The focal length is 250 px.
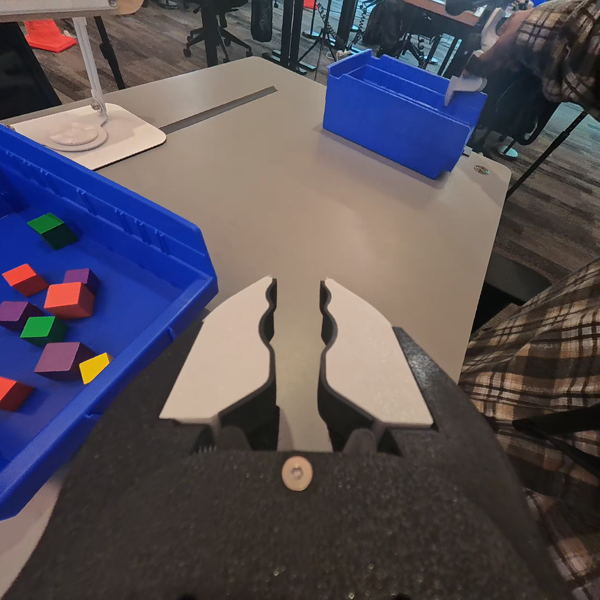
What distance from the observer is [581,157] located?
2.670 m

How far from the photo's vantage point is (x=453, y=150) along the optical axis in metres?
0.453

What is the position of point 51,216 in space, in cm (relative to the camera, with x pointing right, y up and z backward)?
(-27.6, 9.2, -27.9)

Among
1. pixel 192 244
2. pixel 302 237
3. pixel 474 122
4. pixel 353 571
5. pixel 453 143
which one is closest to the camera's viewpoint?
pixel 353 571

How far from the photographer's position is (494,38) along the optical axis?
1.472ft

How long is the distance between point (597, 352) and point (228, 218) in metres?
0.418

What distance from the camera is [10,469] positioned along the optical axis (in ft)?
0.490

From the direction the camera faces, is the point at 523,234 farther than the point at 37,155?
Yes

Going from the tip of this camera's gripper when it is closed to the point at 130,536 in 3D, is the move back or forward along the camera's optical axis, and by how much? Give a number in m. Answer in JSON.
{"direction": "back", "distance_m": 0.103}

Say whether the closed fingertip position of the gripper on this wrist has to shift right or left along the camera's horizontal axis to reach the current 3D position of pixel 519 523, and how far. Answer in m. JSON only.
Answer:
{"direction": "right", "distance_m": 0.042}

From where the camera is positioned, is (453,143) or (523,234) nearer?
(453,143)

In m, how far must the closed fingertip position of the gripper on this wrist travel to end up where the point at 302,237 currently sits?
0.235

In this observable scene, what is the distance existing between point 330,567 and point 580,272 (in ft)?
1.408

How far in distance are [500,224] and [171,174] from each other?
7.087 ft

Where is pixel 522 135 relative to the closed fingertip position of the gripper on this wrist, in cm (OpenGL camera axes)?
(144.1, 105.4, -148.7)

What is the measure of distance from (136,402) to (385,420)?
64mm

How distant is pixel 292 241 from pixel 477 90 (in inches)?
20.42

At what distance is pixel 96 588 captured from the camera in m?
0.036

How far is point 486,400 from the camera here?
0.280 metres

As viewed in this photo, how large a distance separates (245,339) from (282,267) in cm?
25.0

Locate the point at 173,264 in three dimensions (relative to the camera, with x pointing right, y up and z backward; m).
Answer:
(-0.128, 0.036, -0.255)

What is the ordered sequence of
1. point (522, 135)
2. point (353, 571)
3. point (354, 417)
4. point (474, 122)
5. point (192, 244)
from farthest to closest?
point (522, 135) > point (474, 122) > point (192, 244) > point (354, 417) > point (353, 571)

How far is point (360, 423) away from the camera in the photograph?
0.217 feet

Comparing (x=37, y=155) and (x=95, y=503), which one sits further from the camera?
(x=37, y=155)

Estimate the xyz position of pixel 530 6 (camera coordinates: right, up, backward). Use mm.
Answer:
(1231, 1567, -1345)

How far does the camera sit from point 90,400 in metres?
0.173

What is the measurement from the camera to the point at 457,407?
0.067 m
